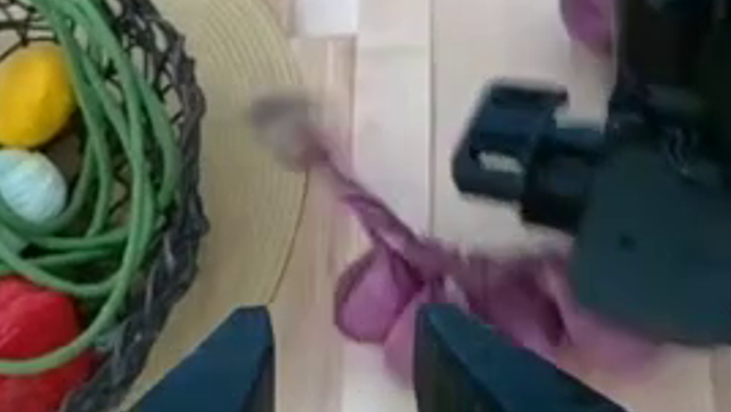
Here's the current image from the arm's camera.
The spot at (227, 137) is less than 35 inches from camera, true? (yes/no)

yes

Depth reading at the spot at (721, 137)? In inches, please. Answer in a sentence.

It's 11.3 inches away.

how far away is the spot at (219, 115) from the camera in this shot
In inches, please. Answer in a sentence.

The camera is 20.9 inches from the spot at (219, 115).

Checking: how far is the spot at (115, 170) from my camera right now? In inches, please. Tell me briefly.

Around 20.6 inches.

